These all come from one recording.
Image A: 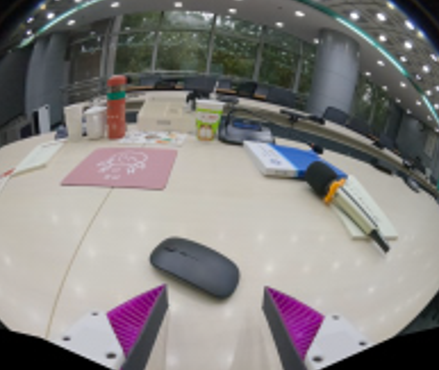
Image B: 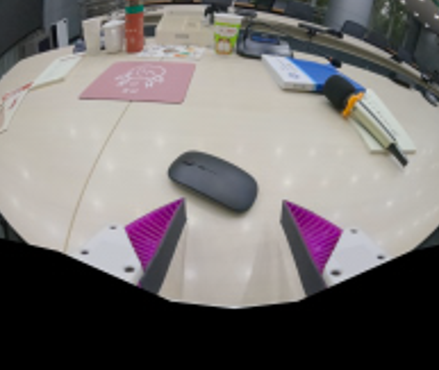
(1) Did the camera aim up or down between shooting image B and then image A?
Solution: Up
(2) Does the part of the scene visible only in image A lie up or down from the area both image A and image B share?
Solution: Up
